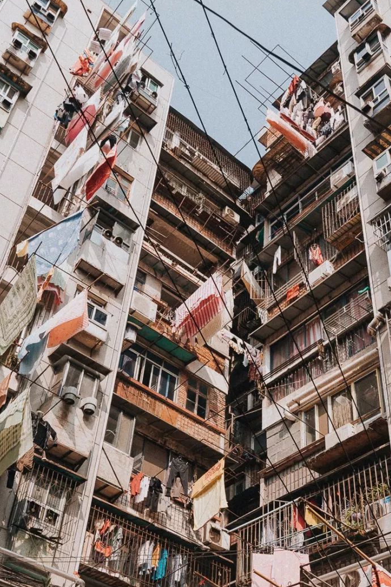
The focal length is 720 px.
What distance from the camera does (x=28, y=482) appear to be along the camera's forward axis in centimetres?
1631

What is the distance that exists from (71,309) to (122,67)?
37.4 feet

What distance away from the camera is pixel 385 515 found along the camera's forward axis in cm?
1516

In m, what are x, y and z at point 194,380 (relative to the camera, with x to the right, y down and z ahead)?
(-0.03, 2.90, 24.03)

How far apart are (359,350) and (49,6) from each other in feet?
62.4

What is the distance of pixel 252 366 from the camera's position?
24515mm

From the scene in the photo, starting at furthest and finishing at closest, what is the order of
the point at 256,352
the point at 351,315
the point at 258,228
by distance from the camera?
the point at 258,228
the point at 256,352
the point at 351,315

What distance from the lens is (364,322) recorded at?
1982cm

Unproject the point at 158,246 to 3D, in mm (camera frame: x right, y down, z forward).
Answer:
(-1259, -1594, 25287)

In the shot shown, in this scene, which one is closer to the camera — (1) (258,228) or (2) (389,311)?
(2) (389,311)

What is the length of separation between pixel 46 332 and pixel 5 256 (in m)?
4.20

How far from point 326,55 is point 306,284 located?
39.5 feet

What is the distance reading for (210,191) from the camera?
99.2ft

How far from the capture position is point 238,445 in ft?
76.5

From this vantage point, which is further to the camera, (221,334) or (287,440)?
(221,334)

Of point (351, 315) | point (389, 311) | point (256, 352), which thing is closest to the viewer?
point (389, 311)

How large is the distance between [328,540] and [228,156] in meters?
22.0

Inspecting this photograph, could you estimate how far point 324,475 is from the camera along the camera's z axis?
58.6 ft

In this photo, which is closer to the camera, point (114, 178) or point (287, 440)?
point (287, 440)

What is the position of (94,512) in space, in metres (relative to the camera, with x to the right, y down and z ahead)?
(-2.56, 5.54, 18.08)

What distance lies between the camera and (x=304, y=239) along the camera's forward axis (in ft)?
84.7

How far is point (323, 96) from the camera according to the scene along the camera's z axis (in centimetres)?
2895

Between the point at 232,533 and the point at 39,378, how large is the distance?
7.21 m
